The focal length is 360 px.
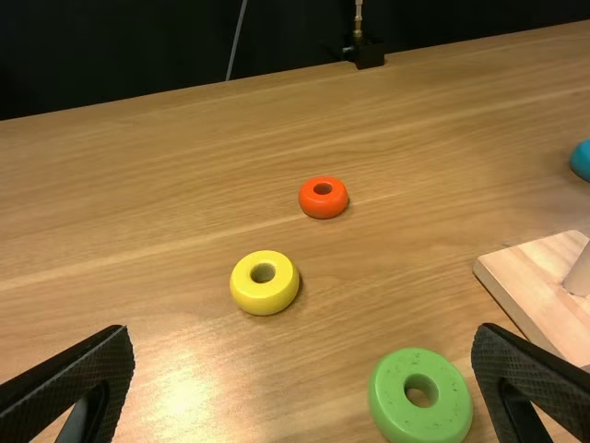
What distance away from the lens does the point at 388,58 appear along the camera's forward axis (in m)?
0.595

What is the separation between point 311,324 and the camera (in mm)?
240

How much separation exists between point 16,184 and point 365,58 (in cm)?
49.8

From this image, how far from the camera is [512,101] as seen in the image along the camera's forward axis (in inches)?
17.76

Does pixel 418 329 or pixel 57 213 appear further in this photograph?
pixel 57 213

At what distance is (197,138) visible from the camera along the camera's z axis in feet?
1.448

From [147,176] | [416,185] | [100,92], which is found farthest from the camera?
[100,92]

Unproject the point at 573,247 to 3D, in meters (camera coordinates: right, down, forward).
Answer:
(0.191, 0.019, 0.247)

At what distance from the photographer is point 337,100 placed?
0.492 m

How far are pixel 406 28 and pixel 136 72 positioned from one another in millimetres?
514

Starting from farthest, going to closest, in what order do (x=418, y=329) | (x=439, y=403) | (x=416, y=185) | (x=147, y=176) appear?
(x=147, y=176) > (x=416, y=185) > (x=418, y=329) > (x=439, y=403)

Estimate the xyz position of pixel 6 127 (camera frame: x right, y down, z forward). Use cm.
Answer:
(-41.4, -13.1, 50.8)

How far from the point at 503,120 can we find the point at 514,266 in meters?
0.252

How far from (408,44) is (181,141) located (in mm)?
530

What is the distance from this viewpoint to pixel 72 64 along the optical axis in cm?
59.8

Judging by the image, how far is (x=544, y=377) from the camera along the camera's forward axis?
63 millimetres

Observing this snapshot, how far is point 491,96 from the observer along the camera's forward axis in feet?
1.530

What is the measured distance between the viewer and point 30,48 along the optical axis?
1.876 ft

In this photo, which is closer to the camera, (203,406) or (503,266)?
(203,406)

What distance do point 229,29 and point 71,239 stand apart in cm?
47.0

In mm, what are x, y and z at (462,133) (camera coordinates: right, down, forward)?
(185, -97, 404)

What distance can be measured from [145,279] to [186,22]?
0.502m

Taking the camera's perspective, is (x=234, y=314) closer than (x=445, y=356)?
No
